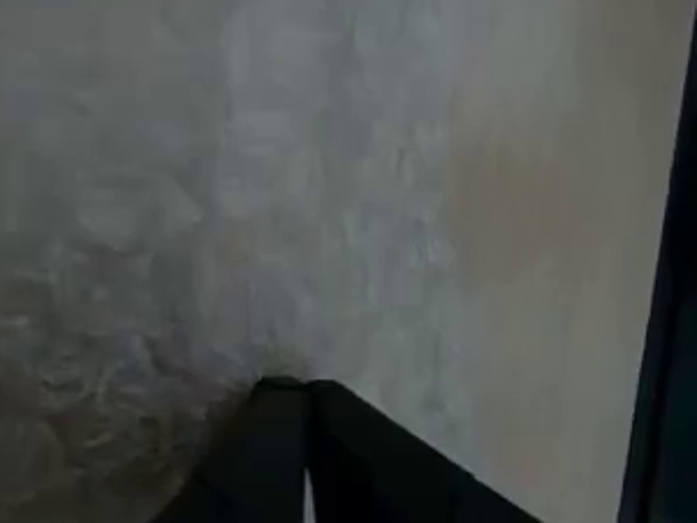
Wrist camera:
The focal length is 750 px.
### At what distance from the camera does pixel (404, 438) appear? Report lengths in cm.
8.5 cm

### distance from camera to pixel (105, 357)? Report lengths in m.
0.087 m

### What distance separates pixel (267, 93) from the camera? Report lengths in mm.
101 mm

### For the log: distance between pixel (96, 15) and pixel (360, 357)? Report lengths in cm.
6.2 cm

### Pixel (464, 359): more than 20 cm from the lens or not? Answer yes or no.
no

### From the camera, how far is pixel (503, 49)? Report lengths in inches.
5.3 in

